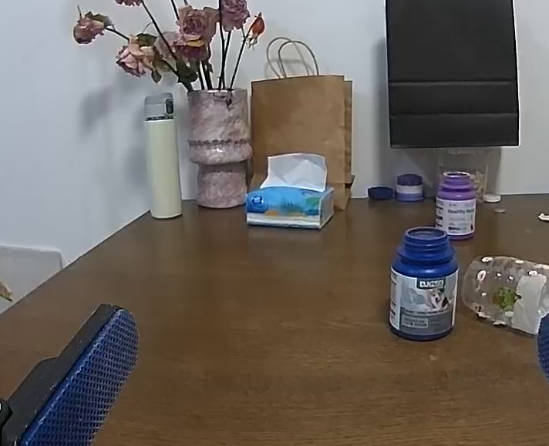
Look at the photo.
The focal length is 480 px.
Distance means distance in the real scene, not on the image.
Question: Any idea how far the spot at pixel x=531, y=148 is from the spot at pixel x=234, y=186?
Answer: The straight-line distance between the spot at pixel x=531, y=148 and the spot at pixel x=234, y=186 is 65.8 centimeters.

Question: What depth does the camera see the spot at pixel x=531, y=148 at?
Answer: As far as I can tell, the spot at pixel x=531, y=148 is 93.7 centimeters from the camera.

Question: Estimate depth: the spot at pixel x=89, y=351.
Answer: Seen from the camera, the spot at pixel x=89, y=351 lies at a depth of 9.3 centimeters.

Question: Depth to the spot at pixel x=467, y=106, please.
Answer: The camera sees the spot at pixel x=467, y=106 at a depth of 81.7 centimeters.

Question: Estimate the distance between the camera and the spot at pixel x=272, y=256.
Answer: Looking through the camera, the spot at pixel x=272, y=256 is about 69.1 centimeters away.

Question: Range to the spot at pixel x=170, y=168?
Answer: The spot at pixel x=170, y=168 has a depth from the camera of 88.7 centimeters.

